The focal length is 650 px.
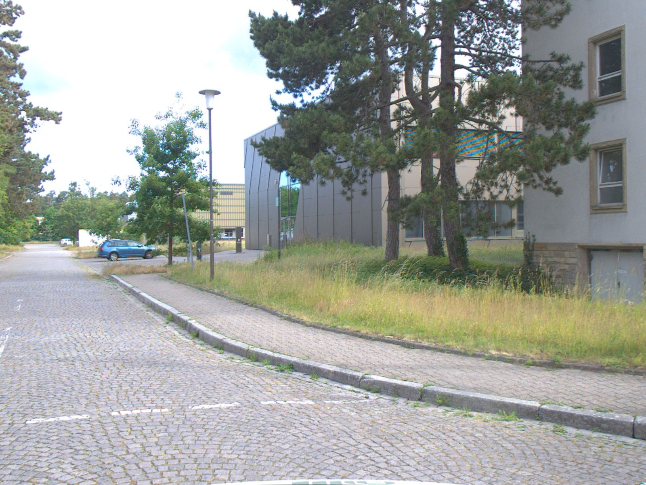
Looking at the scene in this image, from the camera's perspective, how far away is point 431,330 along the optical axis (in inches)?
372

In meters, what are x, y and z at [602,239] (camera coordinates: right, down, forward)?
(9.42, -0.08, 22.20)

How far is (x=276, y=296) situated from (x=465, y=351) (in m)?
6.04

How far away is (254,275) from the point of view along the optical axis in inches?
730

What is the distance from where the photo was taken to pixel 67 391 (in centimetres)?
668

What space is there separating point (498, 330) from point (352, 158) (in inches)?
409

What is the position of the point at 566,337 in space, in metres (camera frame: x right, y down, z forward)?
(3.11, 1.15, 8.40)

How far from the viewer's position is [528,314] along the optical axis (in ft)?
31.0

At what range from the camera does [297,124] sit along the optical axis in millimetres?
20504

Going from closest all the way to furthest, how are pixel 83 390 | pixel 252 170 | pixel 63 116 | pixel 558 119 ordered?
1. pixel 83 390
2. pixel 558 119
3. pixel 63 116
4. pixel 252 170

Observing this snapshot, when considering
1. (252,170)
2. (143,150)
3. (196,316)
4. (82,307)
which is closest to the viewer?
(196,316)

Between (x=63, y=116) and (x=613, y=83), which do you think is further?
(x=63, y=116)

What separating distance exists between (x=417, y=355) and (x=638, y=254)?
15.7 meters

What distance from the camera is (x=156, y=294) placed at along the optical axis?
17413mm

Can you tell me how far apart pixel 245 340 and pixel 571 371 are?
4531 millimetres

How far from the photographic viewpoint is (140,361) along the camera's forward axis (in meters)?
8.48

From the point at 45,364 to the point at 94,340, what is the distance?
6.00ft

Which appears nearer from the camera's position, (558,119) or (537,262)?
(558,119)

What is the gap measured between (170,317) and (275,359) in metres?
5.26

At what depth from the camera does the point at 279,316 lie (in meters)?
12.0

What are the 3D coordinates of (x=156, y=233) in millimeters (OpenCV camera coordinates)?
(-7677, -402, 29773)

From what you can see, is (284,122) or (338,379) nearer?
(338,379)

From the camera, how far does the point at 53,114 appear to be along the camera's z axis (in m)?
42.3
